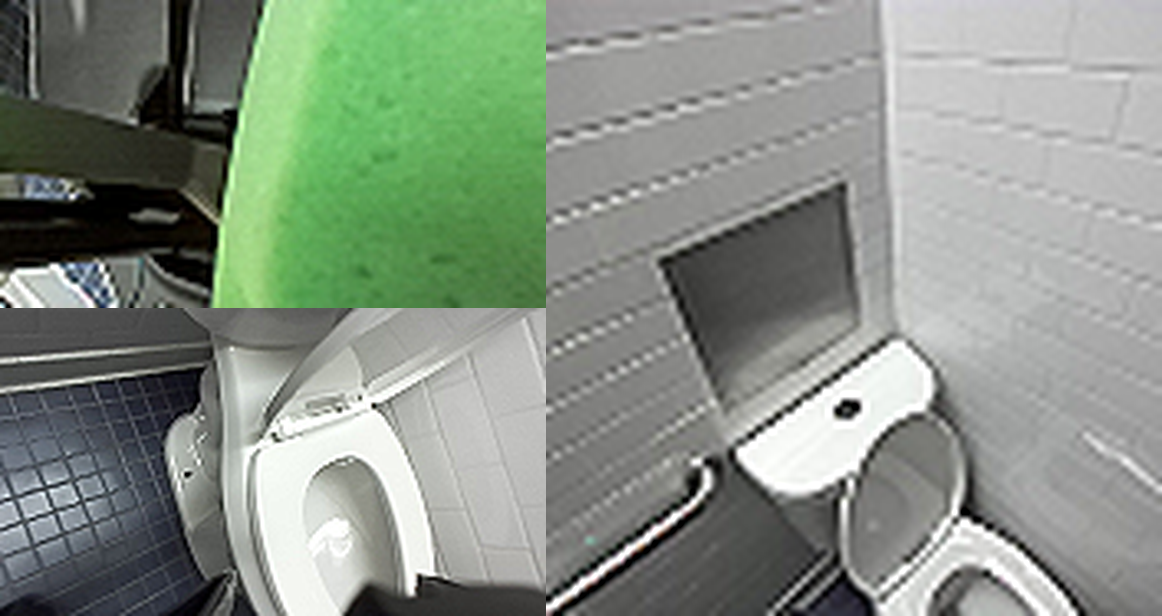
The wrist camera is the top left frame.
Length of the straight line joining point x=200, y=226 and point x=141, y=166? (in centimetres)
7.2 cm
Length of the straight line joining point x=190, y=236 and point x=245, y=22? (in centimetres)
26.5 cm
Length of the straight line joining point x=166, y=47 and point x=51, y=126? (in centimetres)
31.0 cm
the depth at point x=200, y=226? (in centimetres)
28.2 cm
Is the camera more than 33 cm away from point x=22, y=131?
no
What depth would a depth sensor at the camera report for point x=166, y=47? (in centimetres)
46.7 cm
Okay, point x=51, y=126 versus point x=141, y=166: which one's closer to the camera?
point x=51, y=126
